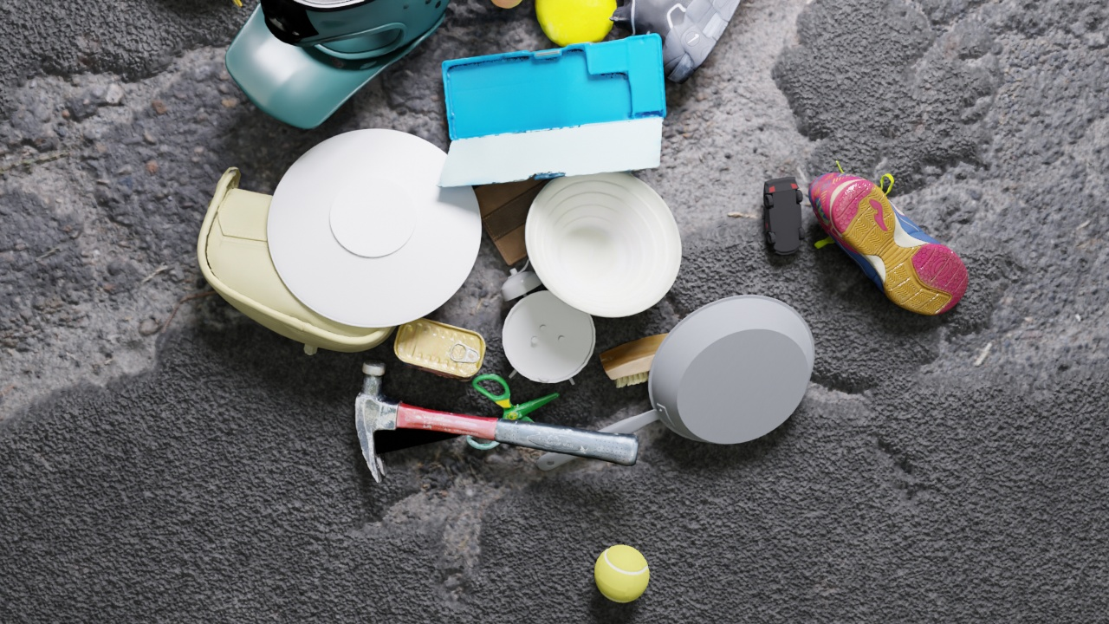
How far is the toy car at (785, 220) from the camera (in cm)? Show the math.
Edge pixels: (783, 177), (782, 255)
Real span parallel to the image plane ≈ 9.2 cm
Apparent span = √((783 - 782)² + (255 - 177)²) = 78 px
Focal length ≈ 800 px
Depth = focal length · real span / apparent span = 800 · 9.2 / 78 = 94.4 cm
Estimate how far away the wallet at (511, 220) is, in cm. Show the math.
Edge pixels: (510, 182), (510, 265)
Real span parallel to the image plane ≈ 9.6 cm
Apparent span = 265 - 182 = 83 px
Depth = focal length · real span / apparent span = 800 · 9.6 / 83 = 92.5 cm
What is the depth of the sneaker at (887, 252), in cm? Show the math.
Edge pixels: (811, 181), (954, 306)
Real span parallel to the image plane ≈ 22.2 cm
Apparent span = √((954 - 811)² + (306 - 181)²) = 190 px
Depth = focal length · real span / apparent span = 800 · 22.2 / 190 = 93.5 cm
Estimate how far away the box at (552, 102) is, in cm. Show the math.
Edge pixels: (446, 123), (666, 103)
Real span parallel to the image plane ≈ 24.1 cm
Apparent span = √((666 - 446)² + (123 - 103)²) = 221 px
Depth = focal length · real span / apparent span = 800 · 24.1 / 221 = 87.2 cm
